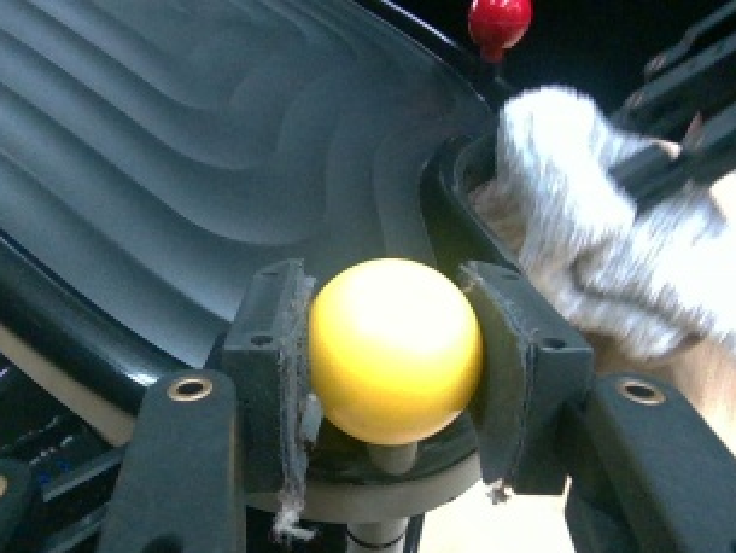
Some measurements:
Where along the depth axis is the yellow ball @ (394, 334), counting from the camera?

8 cm or so.

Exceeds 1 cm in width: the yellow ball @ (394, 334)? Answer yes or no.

Yes.

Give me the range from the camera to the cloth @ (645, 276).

It's about 20 cm away.

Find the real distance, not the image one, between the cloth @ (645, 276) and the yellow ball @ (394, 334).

roughly 16 cm

